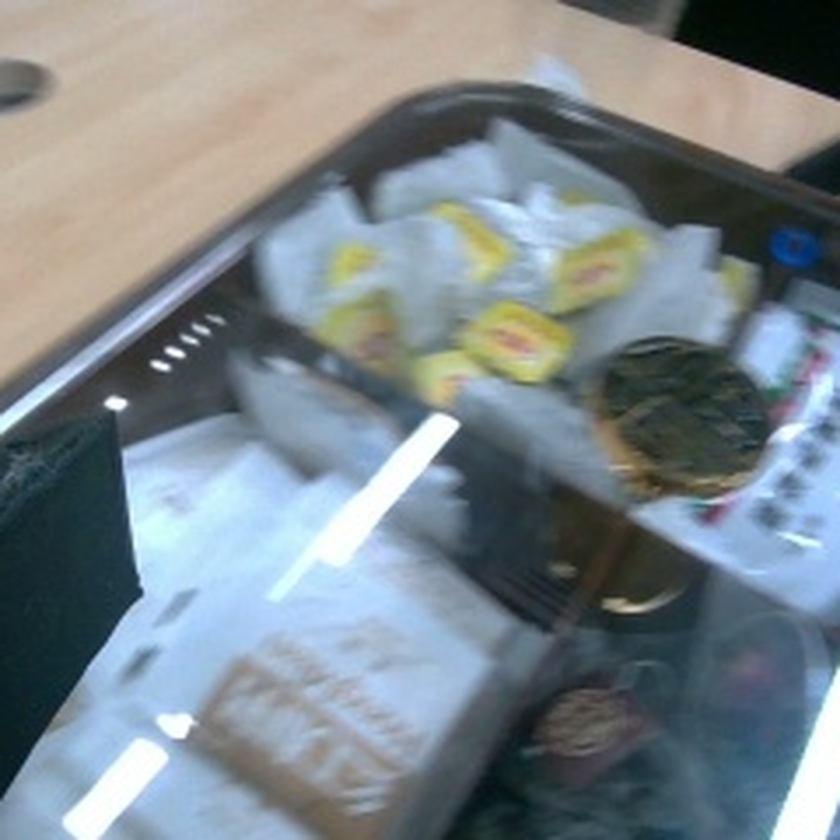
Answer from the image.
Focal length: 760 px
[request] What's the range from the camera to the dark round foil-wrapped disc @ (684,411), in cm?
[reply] 13.3 centimeters
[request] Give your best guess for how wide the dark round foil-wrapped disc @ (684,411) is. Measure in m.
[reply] 0.032 meters
